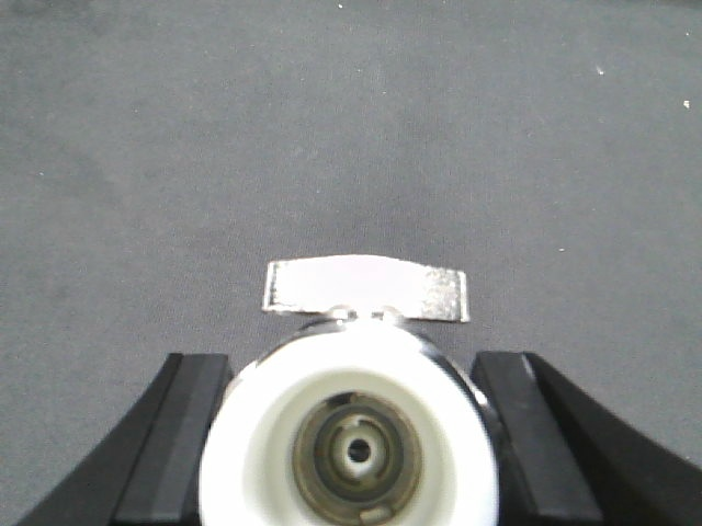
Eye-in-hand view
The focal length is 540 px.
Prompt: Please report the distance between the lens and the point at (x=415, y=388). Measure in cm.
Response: Around 9.5 cm

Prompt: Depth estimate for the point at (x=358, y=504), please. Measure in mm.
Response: Around 101 mm

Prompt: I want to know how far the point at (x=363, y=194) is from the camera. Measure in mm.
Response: Around 525 mm

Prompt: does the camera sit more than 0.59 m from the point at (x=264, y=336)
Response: No

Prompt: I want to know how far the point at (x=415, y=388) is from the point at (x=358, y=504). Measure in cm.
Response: Around 2.6 cm

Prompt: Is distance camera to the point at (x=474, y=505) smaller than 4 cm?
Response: No

